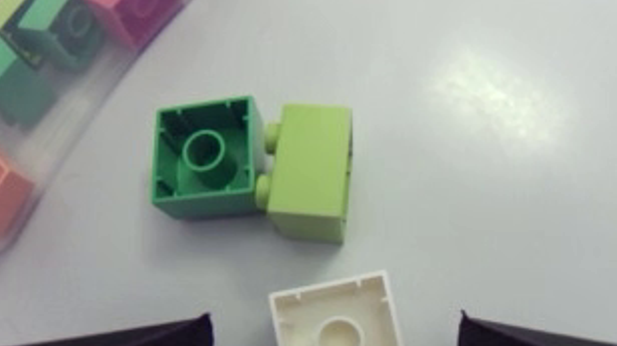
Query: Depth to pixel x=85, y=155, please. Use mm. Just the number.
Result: 163
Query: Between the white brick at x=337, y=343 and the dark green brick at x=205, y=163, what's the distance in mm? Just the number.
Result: 70
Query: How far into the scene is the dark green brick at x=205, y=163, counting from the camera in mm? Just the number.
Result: 144
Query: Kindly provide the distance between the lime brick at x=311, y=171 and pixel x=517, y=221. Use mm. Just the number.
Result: 73
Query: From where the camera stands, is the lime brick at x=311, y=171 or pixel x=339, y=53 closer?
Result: lime brick at x=311, y=171
